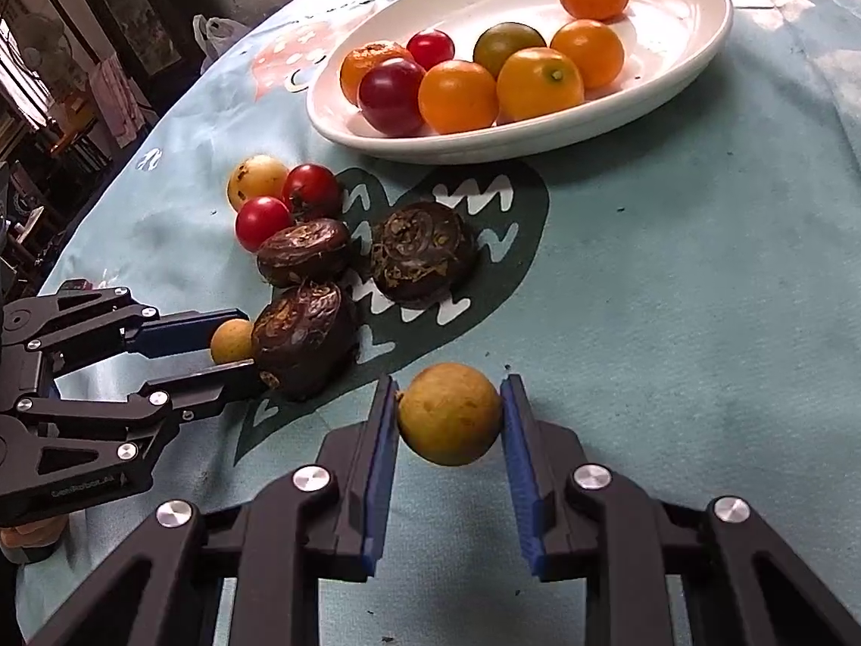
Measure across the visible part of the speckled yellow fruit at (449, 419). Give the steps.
Actual size ≈ 2.5 cm
Edge pixels: (449, 363), (449, 466)
Size in pixels = 466 - 363 = 103 px
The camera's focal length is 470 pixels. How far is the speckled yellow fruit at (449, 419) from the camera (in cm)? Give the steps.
Distance from the camera = focal length * actual size / size in pixels = 470 * 2.5 / 103 = 11.4 cm
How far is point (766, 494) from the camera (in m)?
0.093
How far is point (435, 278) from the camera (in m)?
0.168
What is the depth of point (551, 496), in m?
0.072
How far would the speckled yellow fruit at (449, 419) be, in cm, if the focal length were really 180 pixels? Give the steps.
Distance from the camera = focal length * actual size / size in pixels = 180 * 2.5 / 103 = 4.4 cm
